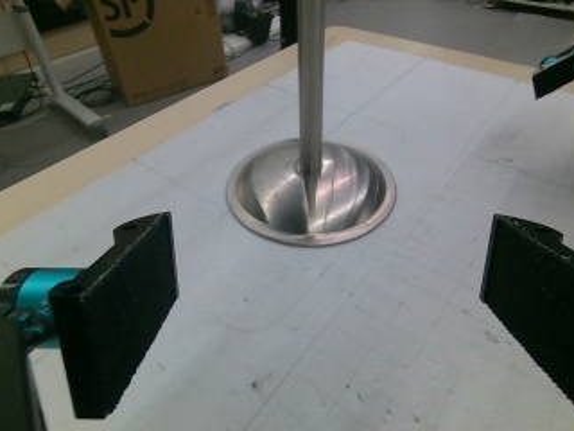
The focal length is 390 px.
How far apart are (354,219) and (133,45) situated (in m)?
1.615

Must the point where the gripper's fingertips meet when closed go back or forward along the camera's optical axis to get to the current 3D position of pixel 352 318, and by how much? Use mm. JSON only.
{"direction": "forward", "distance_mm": 135}

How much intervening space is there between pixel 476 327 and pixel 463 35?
7.910ft

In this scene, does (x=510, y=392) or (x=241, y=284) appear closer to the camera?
(x=510, y=392)

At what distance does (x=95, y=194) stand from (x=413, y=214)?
0.274 metres

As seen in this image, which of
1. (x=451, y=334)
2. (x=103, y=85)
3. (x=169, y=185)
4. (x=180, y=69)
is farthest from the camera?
(x=103, y=85)

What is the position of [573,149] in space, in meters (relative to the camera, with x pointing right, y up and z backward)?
(0.280, 0.064, -0.375)

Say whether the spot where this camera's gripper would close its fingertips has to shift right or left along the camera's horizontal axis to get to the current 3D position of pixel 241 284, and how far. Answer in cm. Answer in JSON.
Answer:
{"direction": "left", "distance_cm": 4.2}

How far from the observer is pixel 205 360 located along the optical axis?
0.760ft

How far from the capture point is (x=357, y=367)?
8.87 inches

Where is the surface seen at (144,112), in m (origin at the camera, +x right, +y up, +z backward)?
(-0.618, 0.448, -1.691)

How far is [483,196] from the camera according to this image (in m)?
0.331

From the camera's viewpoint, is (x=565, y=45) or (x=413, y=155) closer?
(x=413, y=155)

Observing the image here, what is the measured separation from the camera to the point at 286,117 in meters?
0.434

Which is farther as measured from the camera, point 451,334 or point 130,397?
point 451,334

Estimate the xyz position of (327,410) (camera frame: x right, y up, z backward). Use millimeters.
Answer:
(22, -105, -208)

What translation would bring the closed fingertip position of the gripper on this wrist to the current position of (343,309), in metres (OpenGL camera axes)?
(0.026, -0.054, -0.141)

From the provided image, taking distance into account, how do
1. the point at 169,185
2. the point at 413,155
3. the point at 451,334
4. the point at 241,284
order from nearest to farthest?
the point at 451,334
the point at 241,284
the point at 169,185
the point at 413,155

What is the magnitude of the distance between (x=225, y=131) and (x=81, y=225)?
6.77 inches

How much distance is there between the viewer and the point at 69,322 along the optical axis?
0.064 m

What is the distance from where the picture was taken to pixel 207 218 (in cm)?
32.1

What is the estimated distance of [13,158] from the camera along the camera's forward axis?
145.6cm

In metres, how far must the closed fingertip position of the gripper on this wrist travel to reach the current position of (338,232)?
0.188

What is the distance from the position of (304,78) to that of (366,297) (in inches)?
6.38

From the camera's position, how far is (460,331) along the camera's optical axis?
0.786ft

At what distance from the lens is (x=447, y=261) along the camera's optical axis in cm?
28.0
